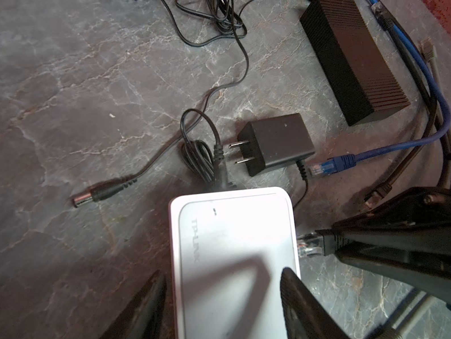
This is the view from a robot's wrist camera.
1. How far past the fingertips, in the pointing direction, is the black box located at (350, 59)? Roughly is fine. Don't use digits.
One hundred sixty-four millimetres
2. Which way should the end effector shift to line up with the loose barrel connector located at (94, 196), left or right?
Left
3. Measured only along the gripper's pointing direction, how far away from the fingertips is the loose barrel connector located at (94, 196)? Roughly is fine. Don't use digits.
Thirty-six millimetres
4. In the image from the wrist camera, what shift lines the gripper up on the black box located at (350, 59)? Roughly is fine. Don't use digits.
One hundred thirty-six millimetres right, ninety-three millimetres up
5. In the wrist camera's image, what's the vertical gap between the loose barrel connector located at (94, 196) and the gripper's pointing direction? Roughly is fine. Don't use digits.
Twenty-three millimetres up
